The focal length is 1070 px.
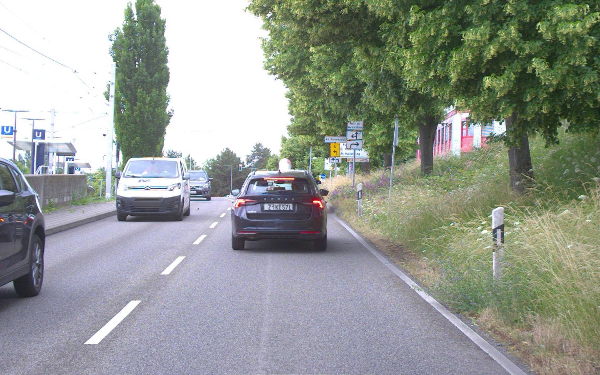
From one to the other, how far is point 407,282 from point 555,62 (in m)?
3.76

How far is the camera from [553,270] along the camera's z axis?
10.6 meters

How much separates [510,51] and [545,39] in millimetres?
562

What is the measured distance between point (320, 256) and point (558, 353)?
1024 centimetres

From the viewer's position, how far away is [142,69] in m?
62.9

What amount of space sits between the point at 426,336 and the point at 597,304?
168cm

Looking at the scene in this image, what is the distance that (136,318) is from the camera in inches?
428

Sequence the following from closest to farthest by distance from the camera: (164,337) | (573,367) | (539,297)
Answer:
(573,367)
(164,337)
(539,297)

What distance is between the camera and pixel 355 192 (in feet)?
123

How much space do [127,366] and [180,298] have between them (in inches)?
172

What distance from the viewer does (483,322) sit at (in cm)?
1081

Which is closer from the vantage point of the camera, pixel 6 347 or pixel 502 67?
pixel 6 347

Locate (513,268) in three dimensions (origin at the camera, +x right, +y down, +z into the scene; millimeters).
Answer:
(2113, 829, 10477)

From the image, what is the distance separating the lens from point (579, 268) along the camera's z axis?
30.5 ft

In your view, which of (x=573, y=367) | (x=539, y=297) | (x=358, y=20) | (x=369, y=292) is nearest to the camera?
(x=573, y=367)

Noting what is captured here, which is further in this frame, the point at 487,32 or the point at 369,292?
the point at 487,32

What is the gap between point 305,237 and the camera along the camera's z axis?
18.5 metres

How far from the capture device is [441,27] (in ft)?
51.6

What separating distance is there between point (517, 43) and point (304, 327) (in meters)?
6.40

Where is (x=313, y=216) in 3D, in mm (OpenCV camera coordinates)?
(264, 564, 18490)

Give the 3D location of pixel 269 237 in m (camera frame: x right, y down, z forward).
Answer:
(-0.49, 0.92, 18.43)

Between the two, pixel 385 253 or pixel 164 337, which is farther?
pixel 385 253

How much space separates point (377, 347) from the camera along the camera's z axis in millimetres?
9366
